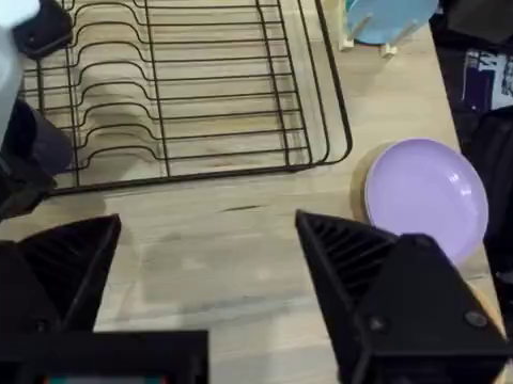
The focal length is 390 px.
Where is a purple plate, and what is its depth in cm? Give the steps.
Position in the image: (424, 191)
Edge pixels: (372, 167), (486, 221)
Size in the image = √((486 - 372)² + (221 - 167)²) = 126 px
Real size ≈ 17.3 cm
Distance = focal length · real size / size in the image = 390 · 17.3 / 126 = 53.5 cm
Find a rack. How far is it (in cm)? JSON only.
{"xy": [189, 92], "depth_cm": 53.4}
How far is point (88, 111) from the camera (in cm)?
50.6
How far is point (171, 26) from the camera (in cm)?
55.2
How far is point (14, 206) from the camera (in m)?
0.29
